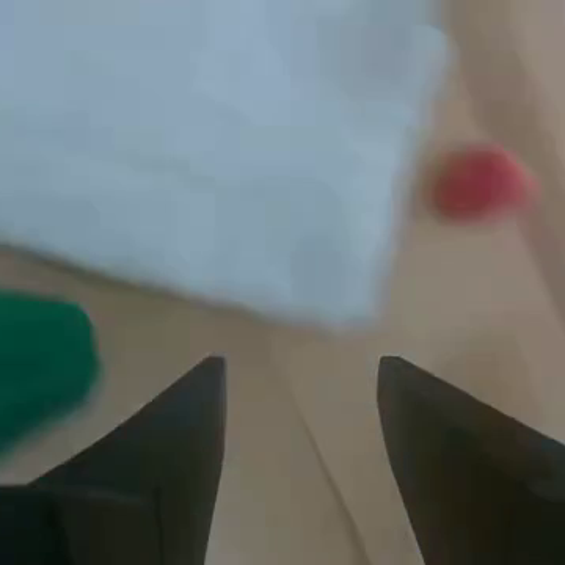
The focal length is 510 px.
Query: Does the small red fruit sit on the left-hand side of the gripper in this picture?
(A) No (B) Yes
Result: (A) No
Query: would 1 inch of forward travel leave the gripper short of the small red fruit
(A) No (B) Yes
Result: (B) Yes
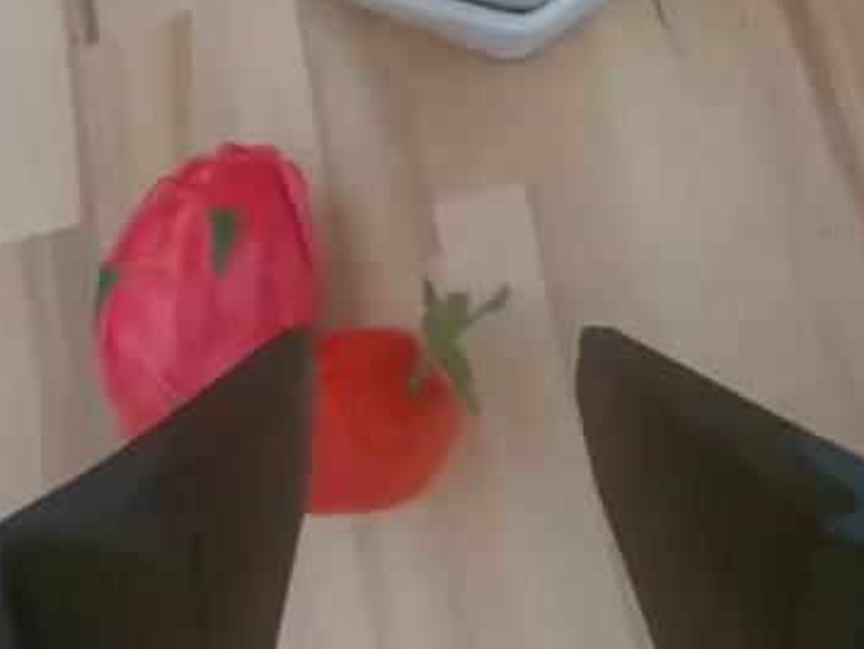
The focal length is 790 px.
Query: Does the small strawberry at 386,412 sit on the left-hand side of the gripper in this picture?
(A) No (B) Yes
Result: (B) Yes
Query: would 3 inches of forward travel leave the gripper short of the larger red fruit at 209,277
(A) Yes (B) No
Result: (B) No
